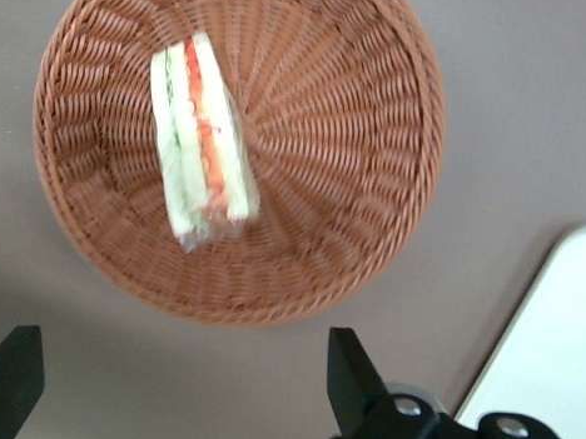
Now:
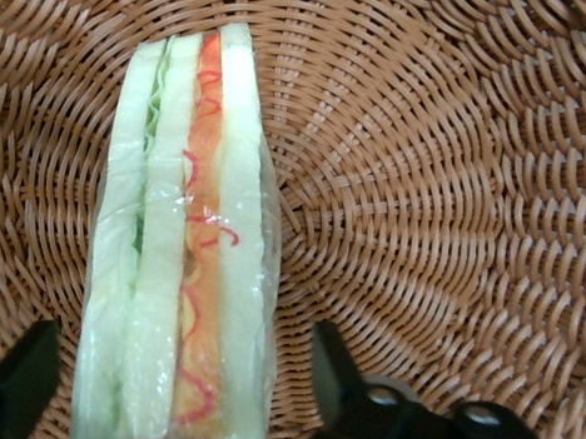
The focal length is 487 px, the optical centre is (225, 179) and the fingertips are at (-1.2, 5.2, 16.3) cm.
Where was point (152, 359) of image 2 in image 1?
[195, 182]
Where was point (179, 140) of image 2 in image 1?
[185, 95]
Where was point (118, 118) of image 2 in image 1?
[152, 94]
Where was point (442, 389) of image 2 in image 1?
[364, 206]
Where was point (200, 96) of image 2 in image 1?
[190, 73]
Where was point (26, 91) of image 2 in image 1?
[98, 95]
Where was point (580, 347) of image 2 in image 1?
[415, 154]
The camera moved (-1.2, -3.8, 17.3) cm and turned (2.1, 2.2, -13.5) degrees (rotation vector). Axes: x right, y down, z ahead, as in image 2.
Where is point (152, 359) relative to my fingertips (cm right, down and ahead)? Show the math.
In image 1: (195, 182)
Lens distortion: small
Corrected for the turn = (195, 182) rotated by (-2.1, -2.2, 13.5) degrees = (174, 190)
Shift in y = 190 - 359 = -169 px
Pixels from centre = 190 - 179 = 11 px
Depth = (focal length · move down - pixels from centre · move ahead) / shift = (487 · (-3.8) - 11 · 17.3) / (-169) = (-1850.6 - 190.3) / (-169) = -2040.9 / (-169) = 12.1 cm
Right of the camera = (x - centre x) · depth / focal length = (152 - 225) · 12.1 / 487 = -1.8 cm
Down from the camera = (y - centre y) · depth / focal length = (359 - 179) · 12.1 / 487 = 4.5 cm
Offset = (right, down, depth) - fingertips = (-1.8, 4.5, 12.1) - (-1.2, 5.2, 16.3) = (-0.6, -0.7, -4.2) cm
Between the fingers? maybe
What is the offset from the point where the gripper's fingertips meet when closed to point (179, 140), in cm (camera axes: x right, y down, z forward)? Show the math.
In image 1: (185, 95)
Lens distortion: small
Corrected for the turn = (185, 95) rotated by (-2.1, -2.2, 13.5) degrees = (185, 104)
Shift in y = 104 - 140 = -36 px
Pixels from centre = 104 - 179 = -75 px
Depth = (focal length · move down - pixels from centre · move ahead) / shift = (487 · (-3.8) - (-75) · 17.3) / (-36) = (-1850.6 - (-1297.5)) / (-36) = -553.1 / (-36) = 15.4 cm
Right of the camera = (x - centre x) · depth / focal length = (179 - 225) · 15.4 / 487 = -1.5 cm
Down from the camera = (y - centre y) · depth / focal length = (140 - 179) · 15.4 / 487 = -1.2 cm
Offset = (right, down, depth) - fingertips = (-1.5, -1.2, 15.4) - (-1.2, 5.2, 16.3) = (-0.3, -6.4, -0.9) cm
Between the fingers? no
